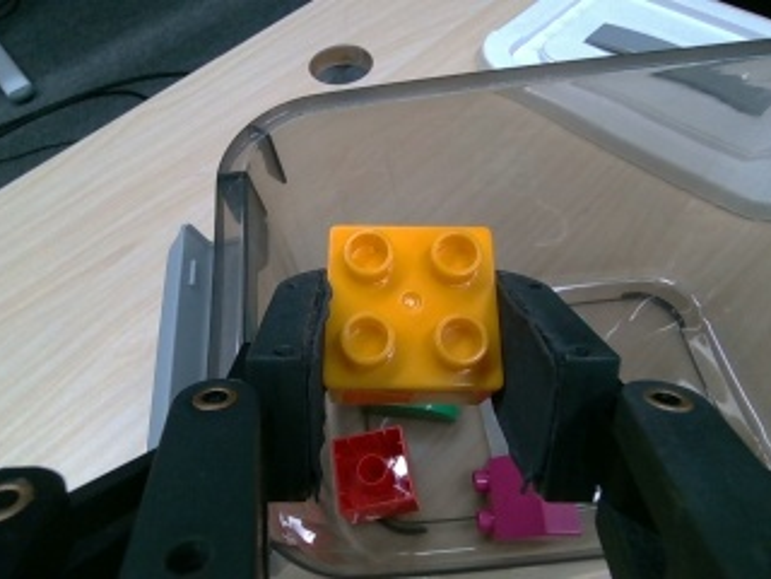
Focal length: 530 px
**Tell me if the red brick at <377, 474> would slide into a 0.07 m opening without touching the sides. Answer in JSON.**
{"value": true}

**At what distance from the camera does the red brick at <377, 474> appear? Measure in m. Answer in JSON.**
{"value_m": 0.221}

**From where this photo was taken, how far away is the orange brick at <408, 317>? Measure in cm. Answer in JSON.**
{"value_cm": 10.0}

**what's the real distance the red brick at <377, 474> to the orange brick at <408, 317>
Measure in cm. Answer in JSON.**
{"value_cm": 14.1}

